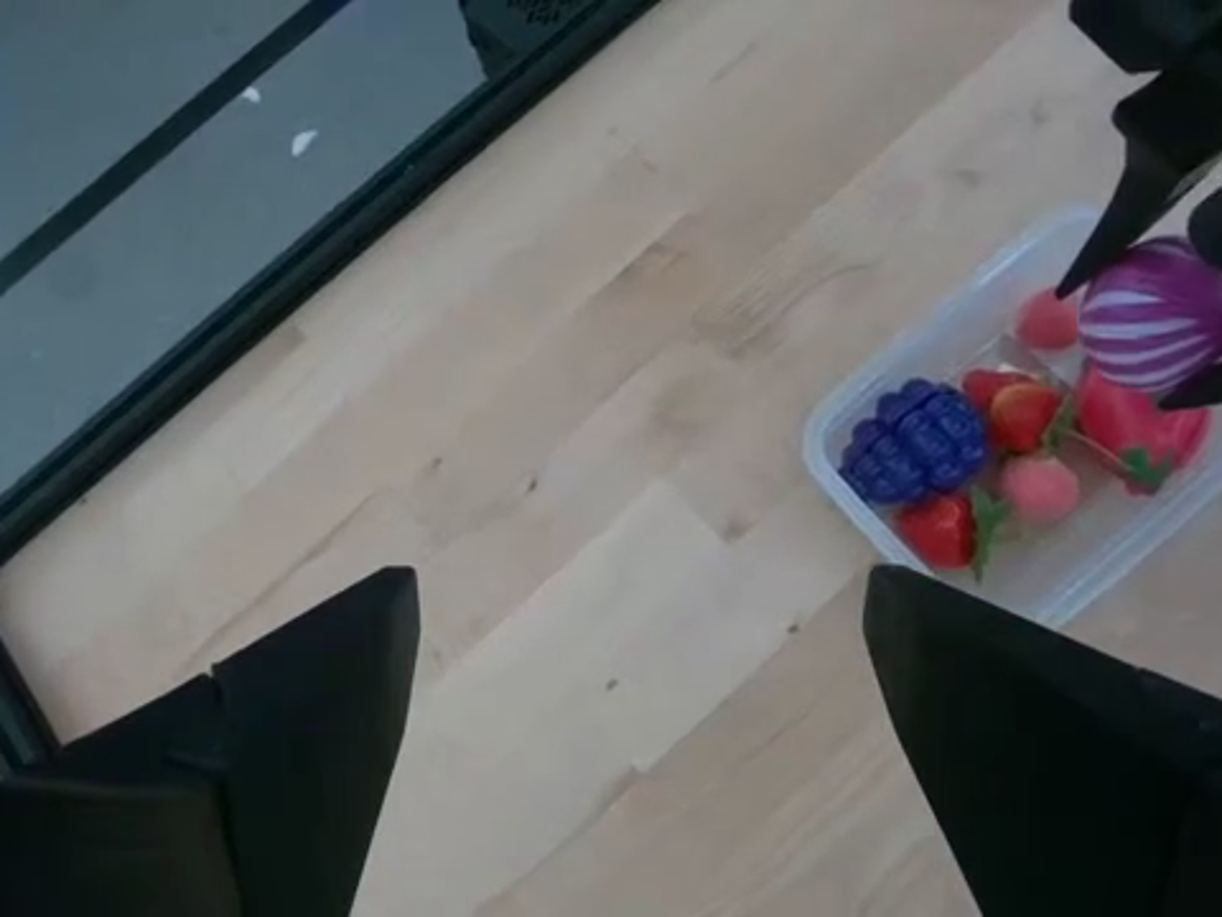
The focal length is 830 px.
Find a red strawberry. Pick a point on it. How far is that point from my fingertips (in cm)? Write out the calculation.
Where the fingertips would meet: at (650, 610), depth ~ 11.0 cm
Red strawberry: at (1029, 403), depth ~ 33.5 cm
Forward = object depth - fingertip depth = 33.5 - 11.0 = 22.5 cm
Right of the fingertips ~ 17.6 cm
Down from the fingertips ~ -4.4 cm
Straight-line distance = sqrt(forward**2 + right**2 + down**2) = sqrt(22.5**2 + 17.6**2 + (-4.4)**2) = 28.9 cm
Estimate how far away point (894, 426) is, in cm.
34.3
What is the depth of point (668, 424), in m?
0.403
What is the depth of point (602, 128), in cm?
45.4
